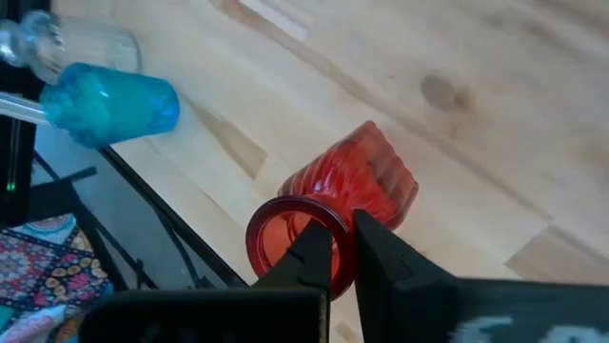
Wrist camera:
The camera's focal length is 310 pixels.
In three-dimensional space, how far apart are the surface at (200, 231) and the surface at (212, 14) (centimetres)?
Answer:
Roughly 21.7cm.
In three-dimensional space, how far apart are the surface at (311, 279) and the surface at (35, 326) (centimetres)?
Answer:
Roughly 211.6cm.
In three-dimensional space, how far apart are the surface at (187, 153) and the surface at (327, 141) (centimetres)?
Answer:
Roughly 16.1cm.
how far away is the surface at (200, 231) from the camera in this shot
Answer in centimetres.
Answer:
Roughly 33.7cm.
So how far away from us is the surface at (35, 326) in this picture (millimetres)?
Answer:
Roughly 1508mm.
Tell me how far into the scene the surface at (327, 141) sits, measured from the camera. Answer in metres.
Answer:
Roughly 0.247m.
